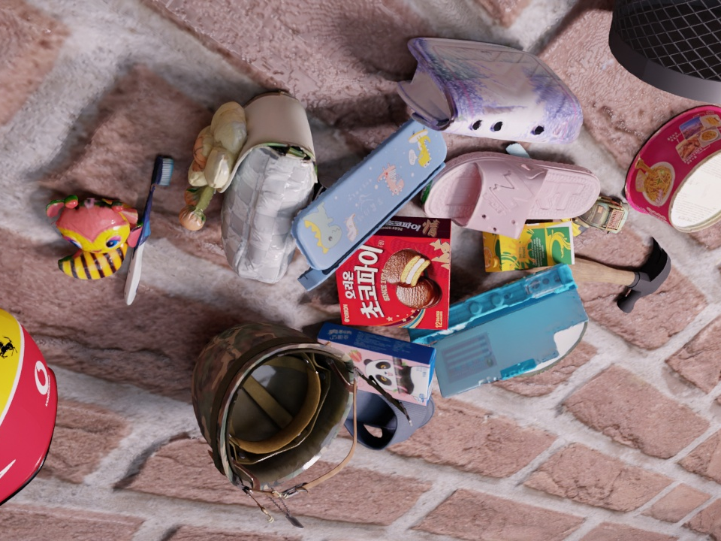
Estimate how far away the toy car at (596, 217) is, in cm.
93.9
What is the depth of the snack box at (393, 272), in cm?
82.6
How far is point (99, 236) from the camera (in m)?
0.640
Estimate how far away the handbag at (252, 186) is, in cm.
66.3
